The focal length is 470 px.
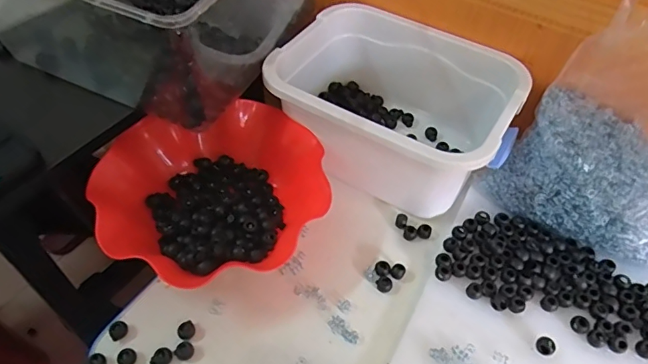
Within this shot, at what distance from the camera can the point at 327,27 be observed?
0.563 m

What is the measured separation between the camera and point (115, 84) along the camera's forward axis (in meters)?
0.508

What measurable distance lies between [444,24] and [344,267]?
1.000 feet

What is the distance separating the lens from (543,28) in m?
0.487

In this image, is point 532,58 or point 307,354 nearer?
point 307,354

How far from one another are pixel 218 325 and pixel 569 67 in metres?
0.426

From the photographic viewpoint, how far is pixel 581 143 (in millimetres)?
463

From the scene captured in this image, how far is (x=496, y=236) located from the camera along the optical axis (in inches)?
19.13

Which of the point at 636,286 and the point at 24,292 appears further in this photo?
the point at 24,292

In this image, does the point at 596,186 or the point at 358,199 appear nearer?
the point at 596,186

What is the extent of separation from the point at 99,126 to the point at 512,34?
436 mm

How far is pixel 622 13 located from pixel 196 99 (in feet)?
1.316

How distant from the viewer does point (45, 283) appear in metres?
0.556

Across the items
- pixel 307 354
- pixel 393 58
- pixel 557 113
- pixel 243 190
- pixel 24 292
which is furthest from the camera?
pixel 24 292

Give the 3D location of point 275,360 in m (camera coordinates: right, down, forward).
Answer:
(-0.043, 0.159, 0.421)

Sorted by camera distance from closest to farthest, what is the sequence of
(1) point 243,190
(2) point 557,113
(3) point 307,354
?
(3) point 307,354
(2) point 557,113
(1) point 243,190

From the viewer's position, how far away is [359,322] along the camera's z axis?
1.461ft

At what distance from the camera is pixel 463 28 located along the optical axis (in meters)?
0.542

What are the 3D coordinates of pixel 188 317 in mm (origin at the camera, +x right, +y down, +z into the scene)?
(-127, 127, 441)

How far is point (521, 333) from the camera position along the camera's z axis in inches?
16.91

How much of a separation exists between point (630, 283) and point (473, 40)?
0.985 ft

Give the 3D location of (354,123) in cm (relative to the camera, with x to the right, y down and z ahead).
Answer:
(2.8, -5.5, 44.5)

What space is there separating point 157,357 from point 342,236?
215 mm
